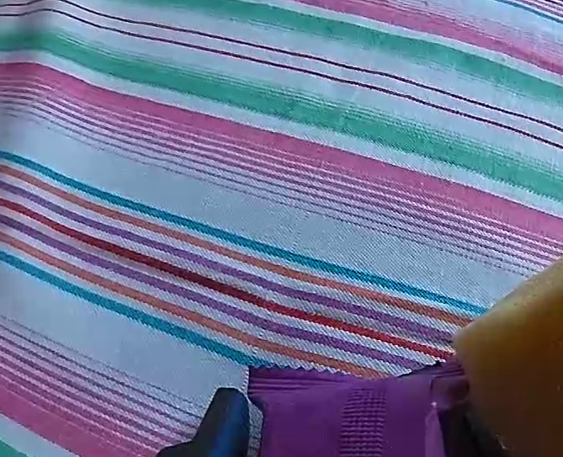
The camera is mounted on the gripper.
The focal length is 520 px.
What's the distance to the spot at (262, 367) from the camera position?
4.8 inches.
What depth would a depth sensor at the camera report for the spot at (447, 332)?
5.0 inches.
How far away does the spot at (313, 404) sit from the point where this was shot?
4.0 inches.
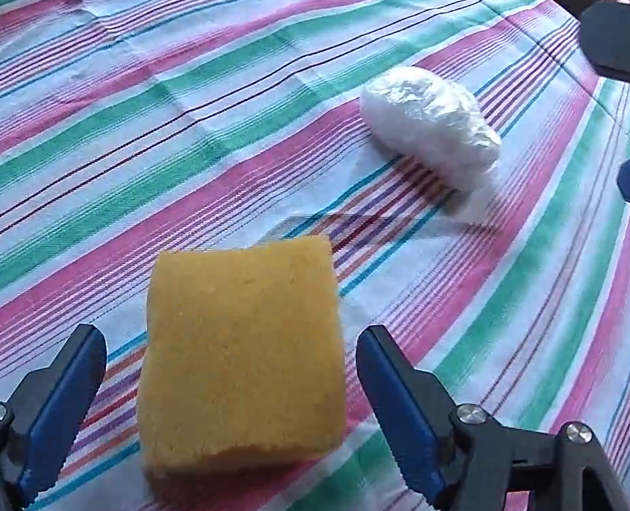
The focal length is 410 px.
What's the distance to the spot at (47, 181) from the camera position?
5.6 inches.
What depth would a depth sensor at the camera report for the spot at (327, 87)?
8.1 inches.
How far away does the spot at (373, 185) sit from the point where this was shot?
7.2 inches.
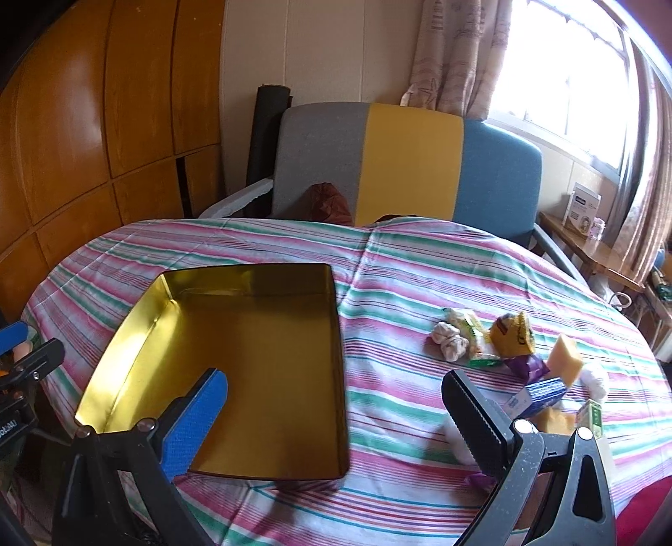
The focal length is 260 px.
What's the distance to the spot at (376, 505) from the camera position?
6.3 inches.
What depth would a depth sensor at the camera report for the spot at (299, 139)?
36.7 inches.
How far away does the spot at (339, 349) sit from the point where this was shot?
9.5 inches.
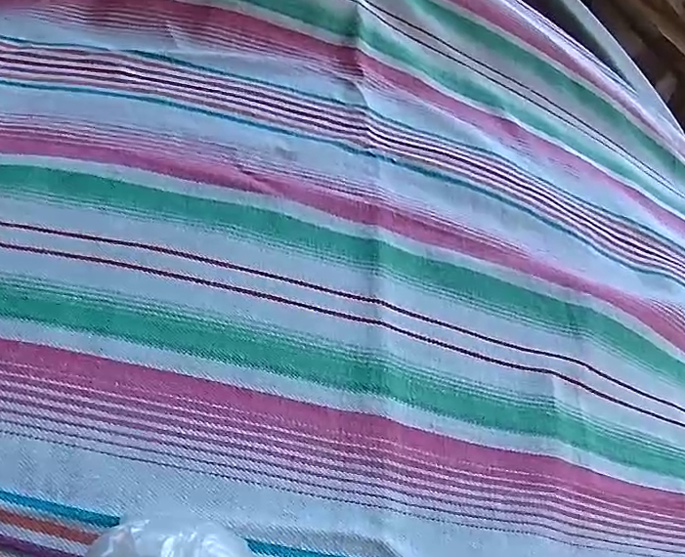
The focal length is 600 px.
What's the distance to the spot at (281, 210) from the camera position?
7.4 inches.
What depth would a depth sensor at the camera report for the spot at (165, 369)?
5.5 inches.
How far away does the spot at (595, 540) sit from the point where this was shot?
6.2 inches.
